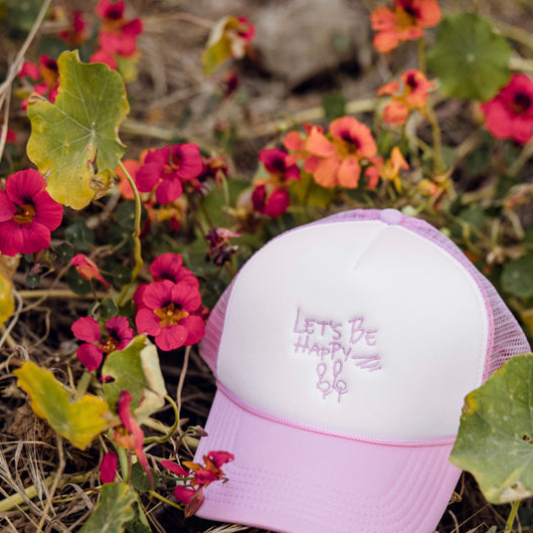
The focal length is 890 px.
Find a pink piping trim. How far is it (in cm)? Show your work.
Location: (326, 431)
Edge pixels: (217, 387), (452, 442)
Apparent size = √((452 − 217)² + (442 − 387)²) = 241 px
Real size ≈ 16.2 cm
Distance = focal length × real size ÷ apparent size = 890 × 16.2 ÷ 241 = 59.8 cm
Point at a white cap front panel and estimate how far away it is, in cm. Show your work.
Location: (355, 333)
Edge pixels: (224, 316), (485, 348)
Apparent size = √((485 − 224)² + (348 − 316)²) = 263 px
Real size ≈ 16.7 cm
Distance = focal length × real size ÷ apparent size = 890 × 16.7 ÷ 263 = 56.5 cm
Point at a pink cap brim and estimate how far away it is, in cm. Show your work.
Location: (326, 484)
Edge pixels: (196, 455), (443, 510)
Apparent size = √((443 − 196)² + (510 − 455)²) = 253 px
Real size ≈ 15.9 cm
Distance = focal length × real size ÷ apparent size = 890 × 15.9 ÷ 253 = 55.9 cm
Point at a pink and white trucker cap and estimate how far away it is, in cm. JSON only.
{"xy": [347, 383], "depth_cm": 55.3}
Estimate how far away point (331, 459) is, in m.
0.554
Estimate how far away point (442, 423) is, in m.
0.562
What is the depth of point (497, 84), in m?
0.761
